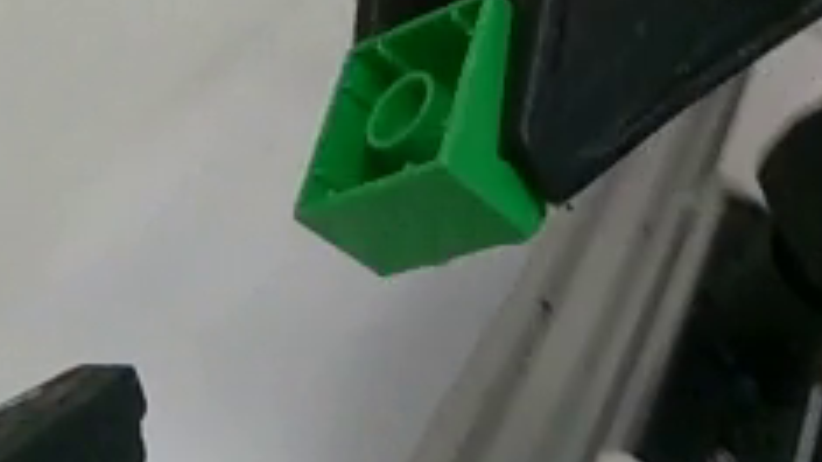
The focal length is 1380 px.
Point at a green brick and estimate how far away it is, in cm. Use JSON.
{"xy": [407, 183], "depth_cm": 18.8}
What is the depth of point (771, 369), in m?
0.62
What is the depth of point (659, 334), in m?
0.64
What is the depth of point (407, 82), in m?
0.20
